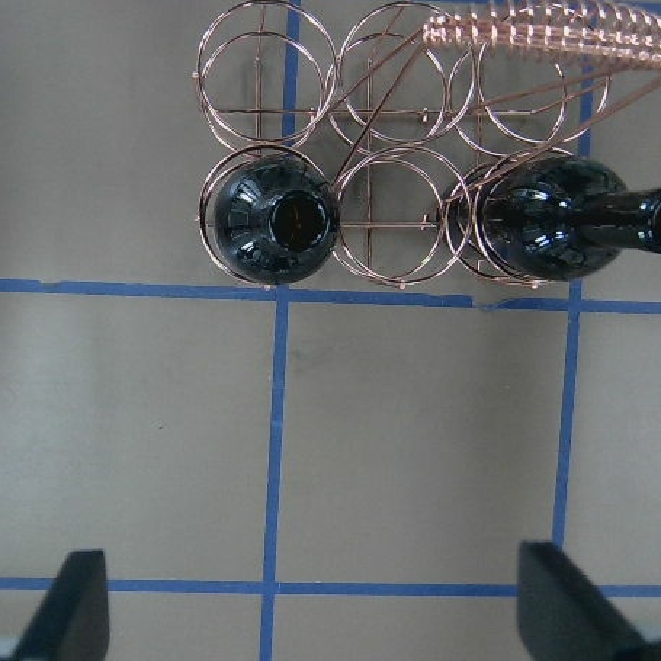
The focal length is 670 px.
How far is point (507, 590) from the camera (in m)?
0.56
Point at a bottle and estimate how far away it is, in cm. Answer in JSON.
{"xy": [560, 217], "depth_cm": 35.8}
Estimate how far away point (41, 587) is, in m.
0.54
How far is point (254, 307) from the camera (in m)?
0.53
